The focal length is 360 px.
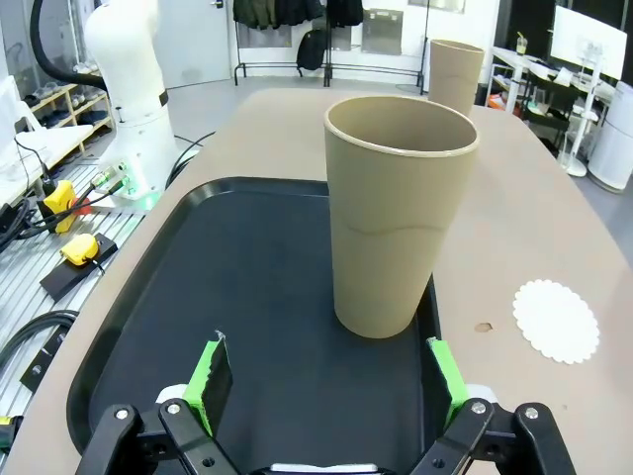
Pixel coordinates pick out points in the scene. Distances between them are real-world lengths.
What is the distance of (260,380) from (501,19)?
4.211 metres

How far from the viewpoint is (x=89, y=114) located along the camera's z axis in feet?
8.668

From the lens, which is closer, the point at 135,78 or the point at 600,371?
the point at 600,371

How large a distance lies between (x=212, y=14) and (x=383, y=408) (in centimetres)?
407.7

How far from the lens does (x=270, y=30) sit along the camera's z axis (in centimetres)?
333.1

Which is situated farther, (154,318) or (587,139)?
(587,139)

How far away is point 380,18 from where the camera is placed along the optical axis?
122.04 inches

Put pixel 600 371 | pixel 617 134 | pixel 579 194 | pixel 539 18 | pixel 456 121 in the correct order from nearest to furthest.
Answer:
1. pixel 456 121
2. pixel 600 371
3. pixel 579 194
4. pixel 617 134
5. pixel 539 18

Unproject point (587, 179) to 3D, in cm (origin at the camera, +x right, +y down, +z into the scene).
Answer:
(215.1, -56.0, 226.8)

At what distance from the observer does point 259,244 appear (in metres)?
0.343

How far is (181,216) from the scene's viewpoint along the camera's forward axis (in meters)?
0.370

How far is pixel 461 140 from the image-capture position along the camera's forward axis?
0.192 meters

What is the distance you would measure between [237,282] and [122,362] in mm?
120

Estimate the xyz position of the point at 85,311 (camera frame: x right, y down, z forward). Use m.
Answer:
(-0.214, 0.056, 0.277)

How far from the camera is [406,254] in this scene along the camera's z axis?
0.197m

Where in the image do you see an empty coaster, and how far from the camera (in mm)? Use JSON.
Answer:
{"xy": [557, 320], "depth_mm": 273}

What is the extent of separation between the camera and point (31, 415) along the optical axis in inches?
7.59

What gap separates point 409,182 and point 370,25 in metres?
3.800
